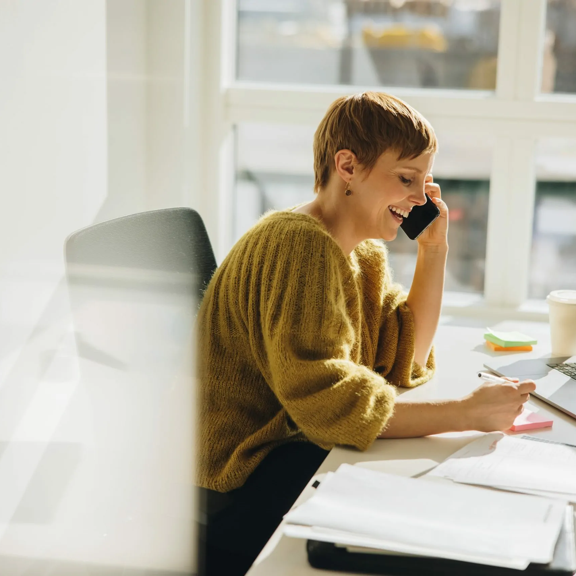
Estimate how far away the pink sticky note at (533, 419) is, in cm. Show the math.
Edge pixels: (509, 428), (553, 421)
True size ≈ 7.1 cm
Size in the image = √((553 - 509)² + (428 - 421)²) = 45 px
Focal length ≈ 820 px
Distance = focal length · true size / size in the image = 820 · 7.1 / 45 = 129.4 cm
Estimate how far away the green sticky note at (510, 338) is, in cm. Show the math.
Edge pixels: (483, 336), (536, 342)
True size ≈ 11.6 cm
Size in the image = √((536 - 483)² + (342 - 336)²) = 53 px
Distance = focal length · true size / size in the image = 820 · 11.6 / 53 = 179.5 cm
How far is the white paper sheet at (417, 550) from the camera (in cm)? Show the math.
Edge pixels: (283, 529), (526, 567)
True size ≈ 26.2 cm
Size in the image = √((526 - 283)² + (567 - 529)²) = 246 px
Distance = focal length · true size / size in the image = 820 · 26.2 / 246 = 87.3 cm
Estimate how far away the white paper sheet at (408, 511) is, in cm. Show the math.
Edge pixels: (292, 509), (555, 546)
True size ≈ 30.6 cm
Size in the image = √((555 - 292)² + (546 - 509)²) = 266 px
Distance = focal length · true size / size in the image = 820 · 30.6 / 266 = 94.3 cm
